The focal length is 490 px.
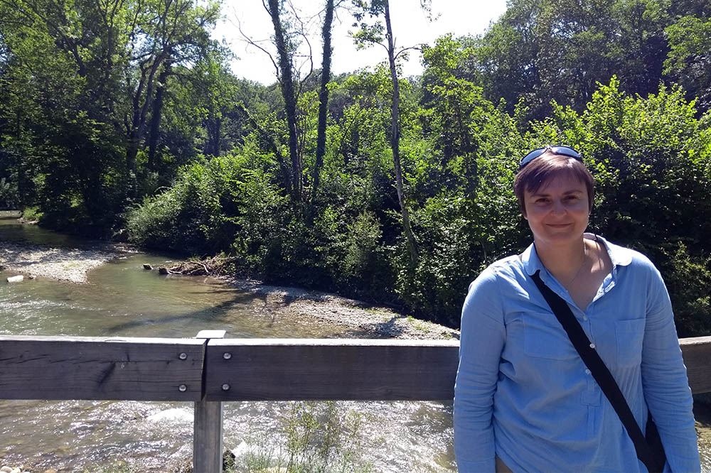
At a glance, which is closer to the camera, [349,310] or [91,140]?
[349,310]

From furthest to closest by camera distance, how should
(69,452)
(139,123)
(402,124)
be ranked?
(139,123) > (402,124) > (69,452)

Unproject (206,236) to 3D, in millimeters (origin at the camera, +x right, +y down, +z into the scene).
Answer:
(-6086, -15, 20203)

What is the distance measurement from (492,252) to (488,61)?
2835 cm

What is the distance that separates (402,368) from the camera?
200 cm

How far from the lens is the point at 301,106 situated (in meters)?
19.7

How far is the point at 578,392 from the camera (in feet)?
4.89

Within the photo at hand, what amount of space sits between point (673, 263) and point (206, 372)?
8.92 m

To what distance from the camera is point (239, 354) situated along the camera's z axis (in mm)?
1972

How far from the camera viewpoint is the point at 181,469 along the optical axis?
4.41 m

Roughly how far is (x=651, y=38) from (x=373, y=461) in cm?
3096

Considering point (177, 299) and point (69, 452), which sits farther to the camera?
point (177, 299)

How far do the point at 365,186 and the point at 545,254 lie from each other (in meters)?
15.8

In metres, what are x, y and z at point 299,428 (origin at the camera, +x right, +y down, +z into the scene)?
(-0.57, 1.97, 5.05)

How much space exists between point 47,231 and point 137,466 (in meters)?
24.2

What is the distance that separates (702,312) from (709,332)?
34 cm

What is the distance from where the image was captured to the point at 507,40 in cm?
3397

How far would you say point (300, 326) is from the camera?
11.9 meters

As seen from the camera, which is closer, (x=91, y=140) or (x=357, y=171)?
(x=357, y=171)

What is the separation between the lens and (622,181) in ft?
30.9

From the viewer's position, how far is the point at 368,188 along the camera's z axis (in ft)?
56.2

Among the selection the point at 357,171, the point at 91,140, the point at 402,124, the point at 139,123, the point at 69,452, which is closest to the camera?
the point at 69,452

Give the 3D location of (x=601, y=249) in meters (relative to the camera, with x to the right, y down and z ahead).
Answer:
(0.85, 0.05, 1.71)
